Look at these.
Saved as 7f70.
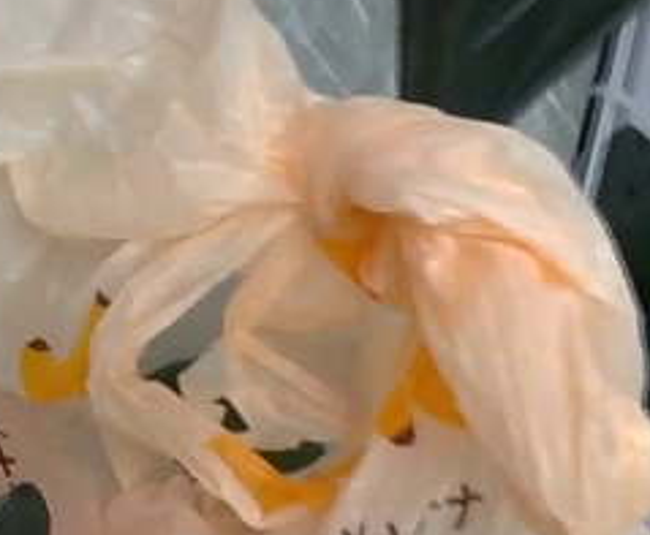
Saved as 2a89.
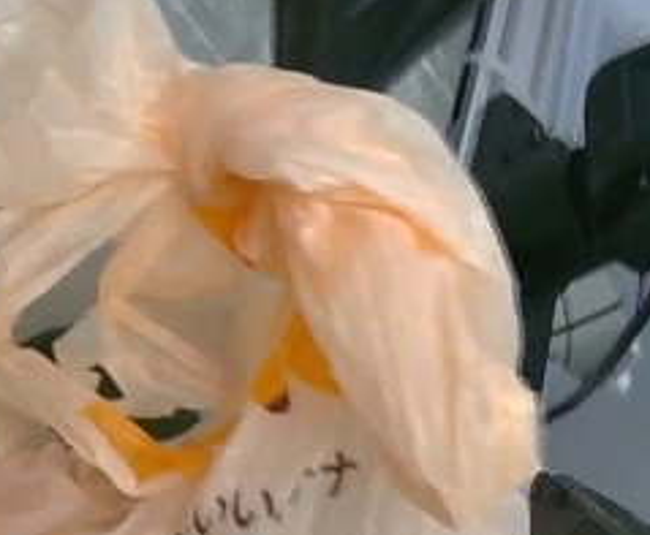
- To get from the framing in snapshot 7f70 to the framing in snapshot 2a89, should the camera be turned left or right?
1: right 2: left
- 1
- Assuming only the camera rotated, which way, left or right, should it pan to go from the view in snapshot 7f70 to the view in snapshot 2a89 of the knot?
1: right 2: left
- 1
